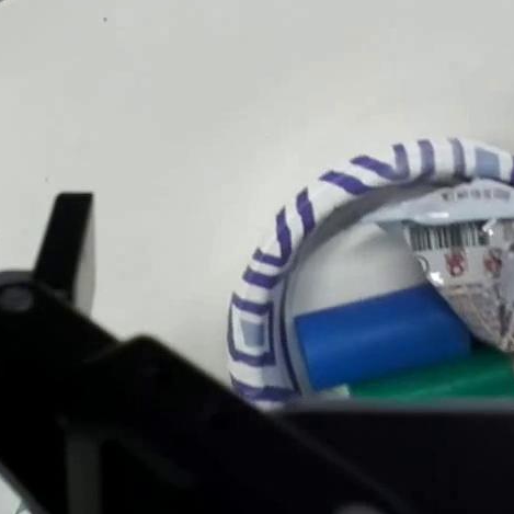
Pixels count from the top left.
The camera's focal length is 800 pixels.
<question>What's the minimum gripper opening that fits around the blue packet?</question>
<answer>It measures about 0.030 m.</answer>
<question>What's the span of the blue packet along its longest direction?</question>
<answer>Best guess, 0.060 m.</answer>
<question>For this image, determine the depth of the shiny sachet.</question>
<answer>Looks like 0.285 m.</answer>
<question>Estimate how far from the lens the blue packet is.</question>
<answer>Roughly 0.303 m from the viewpoint.</answer>
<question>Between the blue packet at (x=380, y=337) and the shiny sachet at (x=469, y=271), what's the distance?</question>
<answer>Somewhere around 0.042 m.</answer>
